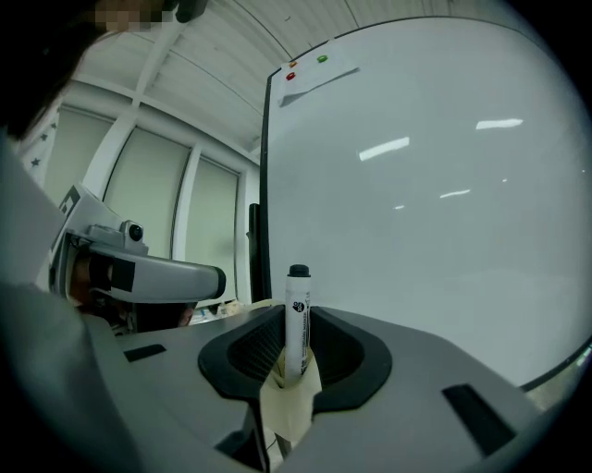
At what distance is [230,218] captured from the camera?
192.4cm

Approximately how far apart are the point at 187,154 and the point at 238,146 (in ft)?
2.214

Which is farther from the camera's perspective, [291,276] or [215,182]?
[215,182]

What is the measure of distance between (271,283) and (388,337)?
0.603 feet

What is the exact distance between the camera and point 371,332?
0.199ft

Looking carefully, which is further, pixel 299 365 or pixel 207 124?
pixel 207 124

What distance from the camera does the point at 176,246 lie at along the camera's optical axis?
4.007ft

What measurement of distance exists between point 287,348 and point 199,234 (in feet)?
6.190

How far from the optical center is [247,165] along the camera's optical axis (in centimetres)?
192.9

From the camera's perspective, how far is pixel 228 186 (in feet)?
6.115

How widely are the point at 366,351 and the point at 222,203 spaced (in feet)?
6.959

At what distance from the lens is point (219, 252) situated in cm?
177.7

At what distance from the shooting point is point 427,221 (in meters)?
0.104

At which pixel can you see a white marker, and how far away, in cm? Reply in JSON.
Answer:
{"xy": [299, 309], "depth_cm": 9.6}

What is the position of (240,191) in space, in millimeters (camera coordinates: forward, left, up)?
(1980, 858, 675)

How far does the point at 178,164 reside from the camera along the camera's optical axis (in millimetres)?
1267

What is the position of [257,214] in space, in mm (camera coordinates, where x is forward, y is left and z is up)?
(240, 71, 38)

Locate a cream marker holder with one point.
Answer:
(289, 407)
